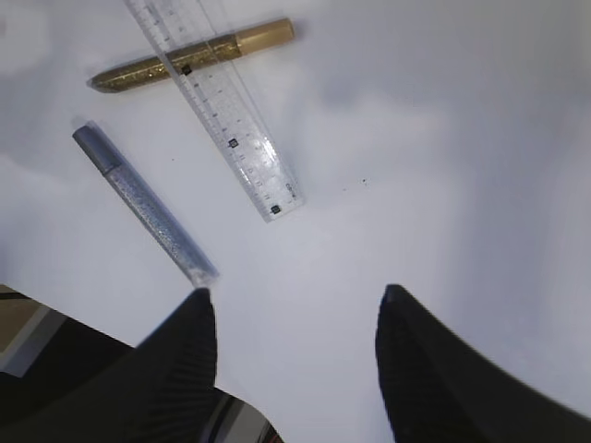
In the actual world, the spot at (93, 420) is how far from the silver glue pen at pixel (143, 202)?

245 mm

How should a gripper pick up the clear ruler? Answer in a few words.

Gently, by its long edges

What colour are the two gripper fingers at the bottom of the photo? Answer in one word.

Black

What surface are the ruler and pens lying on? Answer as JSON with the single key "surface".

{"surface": "white tabletop"}

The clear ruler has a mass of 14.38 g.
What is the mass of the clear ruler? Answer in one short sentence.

The clear ruler has a mass of 14.38 g.

